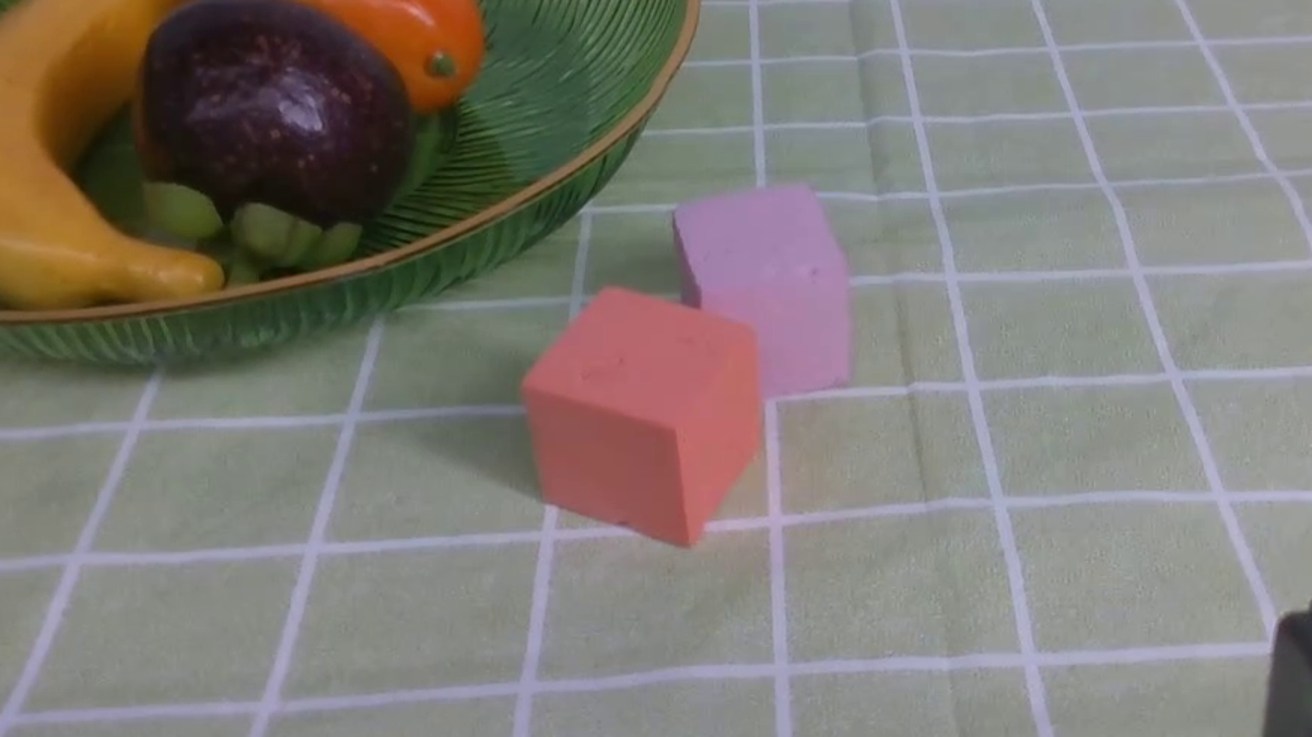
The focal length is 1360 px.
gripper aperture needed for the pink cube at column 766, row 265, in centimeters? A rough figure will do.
4 cm
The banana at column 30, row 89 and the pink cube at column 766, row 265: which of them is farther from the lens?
the banana
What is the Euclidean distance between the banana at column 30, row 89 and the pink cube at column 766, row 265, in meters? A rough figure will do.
0.21 m
